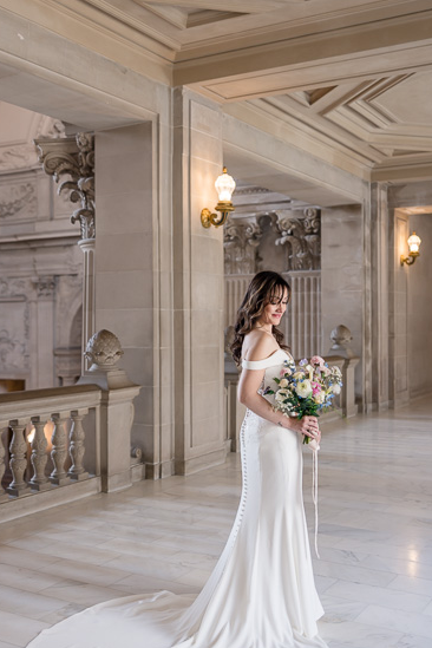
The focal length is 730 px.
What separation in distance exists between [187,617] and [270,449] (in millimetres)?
903

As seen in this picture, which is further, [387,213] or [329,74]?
[387,213]

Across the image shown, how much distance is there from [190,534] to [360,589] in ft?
4.94

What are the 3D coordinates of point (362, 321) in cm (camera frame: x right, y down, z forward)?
(252, -4, 1263)

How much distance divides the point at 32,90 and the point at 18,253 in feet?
41.2

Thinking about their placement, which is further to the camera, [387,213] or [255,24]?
[387,213]

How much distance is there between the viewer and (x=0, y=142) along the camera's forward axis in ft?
60.4

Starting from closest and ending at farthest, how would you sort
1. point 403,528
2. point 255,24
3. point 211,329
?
point 403,528, point 255,24, point 211,329

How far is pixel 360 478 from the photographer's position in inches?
287

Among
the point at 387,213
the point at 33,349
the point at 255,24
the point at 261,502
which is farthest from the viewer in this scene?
the point at 33,349

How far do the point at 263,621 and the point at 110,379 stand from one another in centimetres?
366

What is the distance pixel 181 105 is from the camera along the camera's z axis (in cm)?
745

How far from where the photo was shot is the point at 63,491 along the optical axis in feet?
20.4

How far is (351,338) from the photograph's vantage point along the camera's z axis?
12.3m

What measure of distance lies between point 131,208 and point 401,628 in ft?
16.0

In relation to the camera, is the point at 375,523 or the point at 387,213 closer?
the point at 375,523

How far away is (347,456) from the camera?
8.52 metres

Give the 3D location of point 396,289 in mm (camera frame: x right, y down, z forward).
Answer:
(3289, -625, 13468)

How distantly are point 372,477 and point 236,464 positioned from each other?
1482 millimetres

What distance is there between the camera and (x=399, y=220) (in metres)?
13.6

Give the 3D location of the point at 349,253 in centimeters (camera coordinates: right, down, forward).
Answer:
(231, -122, 1269)

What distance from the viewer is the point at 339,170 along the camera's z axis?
460 inches

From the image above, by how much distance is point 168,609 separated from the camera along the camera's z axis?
147 inches
